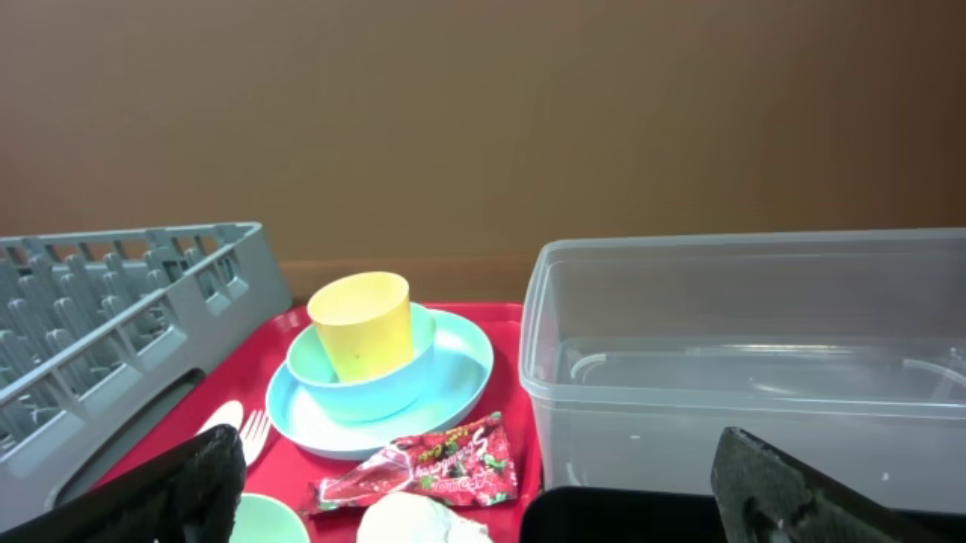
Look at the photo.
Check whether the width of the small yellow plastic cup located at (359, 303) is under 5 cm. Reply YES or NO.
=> NO.
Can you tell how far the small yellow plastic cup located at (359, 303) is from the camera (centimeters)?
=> 35.2
